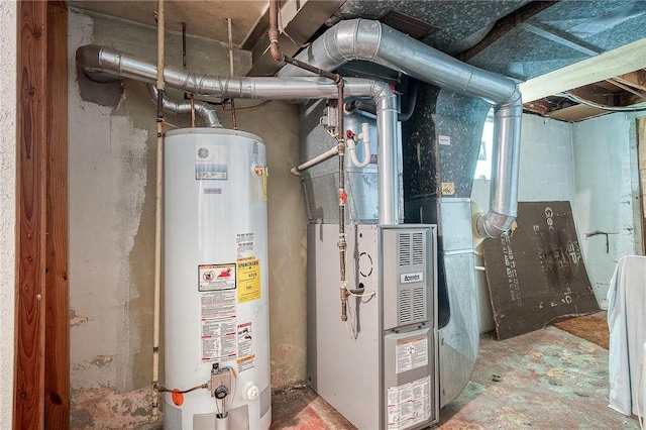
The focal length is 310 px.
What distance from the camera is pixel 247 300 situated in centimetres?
154

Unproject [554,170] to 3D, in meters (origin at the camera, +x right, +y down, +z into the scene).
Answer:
(2.79, -0.54, 3.76)

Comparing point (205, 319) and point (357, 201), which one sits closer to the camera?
point (205, 319)

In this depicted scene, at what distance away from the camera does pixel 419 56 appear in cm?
151

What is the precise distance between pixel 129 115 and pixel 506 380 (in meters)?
2.95

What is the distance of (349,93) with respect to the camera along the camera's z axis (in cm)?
166

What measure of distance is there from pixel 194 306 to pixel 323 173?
1.00m

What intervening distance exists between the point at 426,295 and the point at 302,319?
3.04ft

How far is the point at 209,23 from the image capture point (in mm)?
1786

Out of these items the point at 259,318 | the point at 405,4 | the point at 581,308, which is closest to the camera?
the point at 405,4

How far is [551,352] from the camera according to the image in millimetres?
2619

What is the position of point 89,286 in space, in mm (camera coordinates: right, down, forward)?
(-1218, 371, 1628)

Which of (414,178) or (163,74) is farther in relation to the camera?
(414,178)

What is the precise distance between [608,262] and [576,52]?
10.2 ft

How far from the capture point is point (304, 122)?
2127 millimetres

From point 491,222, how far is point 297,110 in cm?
152

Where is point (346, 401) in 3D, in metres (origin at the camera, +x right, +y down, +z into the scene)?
(0.13, 1.03, 1.73)

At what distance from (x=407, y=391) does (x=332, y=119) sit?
1.46m

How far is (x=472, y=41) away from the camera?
1701 mm

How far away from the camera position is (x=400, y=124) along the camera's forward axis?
2.08m

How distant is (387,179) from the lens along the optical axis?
160 cm

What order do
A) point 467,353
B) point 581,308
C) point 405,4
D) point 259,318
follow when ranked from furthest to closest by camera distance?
point 581,308, point 467,353, point 259,318, point 405,4

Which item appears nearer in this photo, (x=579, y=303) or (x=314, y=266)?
(x=314, y=266)
